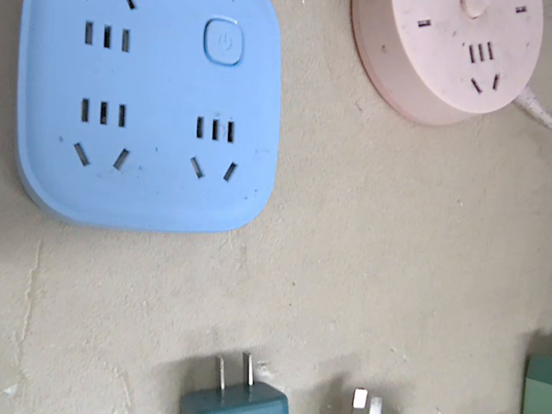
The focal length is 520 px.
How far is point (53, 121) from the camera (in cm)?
16.8
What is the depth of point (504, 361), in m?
0.301
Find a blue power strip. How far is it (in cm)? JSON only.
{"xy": [149, 79], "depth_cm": 17.5}
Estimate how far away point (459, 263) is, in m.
0.279
